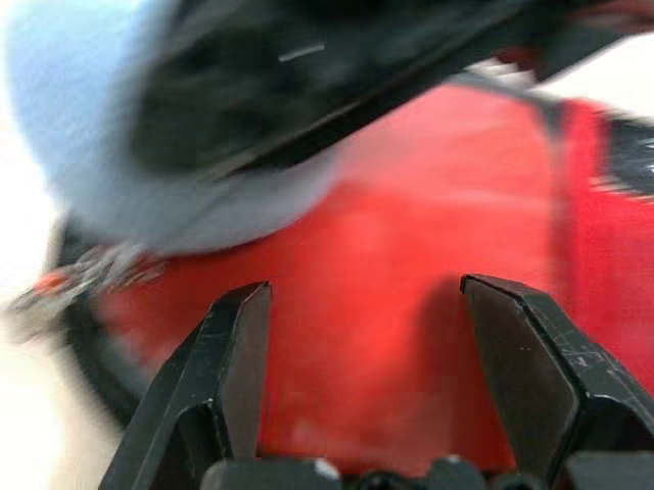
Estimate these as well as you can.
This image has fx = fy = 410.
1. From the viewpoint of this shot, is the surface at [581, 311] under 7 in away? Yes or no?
yes
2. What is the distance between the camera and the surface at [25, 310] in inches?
4
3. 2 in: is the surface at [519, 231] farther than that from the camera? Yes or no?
yes
